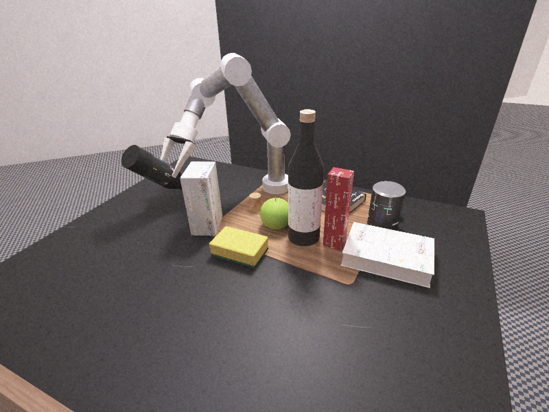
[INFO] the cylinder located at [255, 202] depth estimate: 86.9 centimeters
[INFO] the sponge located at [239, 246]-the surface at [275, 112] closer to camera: the sponge located at [239, 246]
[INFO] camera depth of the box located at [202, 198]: 74.2 centimeters
